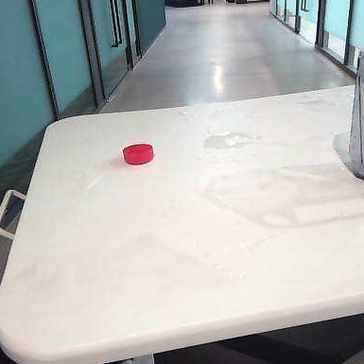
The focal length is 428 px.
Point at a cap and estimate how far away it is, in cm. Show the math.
Position in the image: (138, 152)
Edges: (123, 153), (154, 153)
Apparent size = 154 − 123 = 31 px
Physical size ≈ 3.3 cm
Depth = focal length × physical size ÷ apparent size = 428 × 3.3 ÷ 31 = 45.6 cm
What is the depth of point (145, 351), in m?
0.240
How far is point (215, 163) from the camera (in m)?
0.438
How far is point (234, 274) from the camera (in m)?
0.277
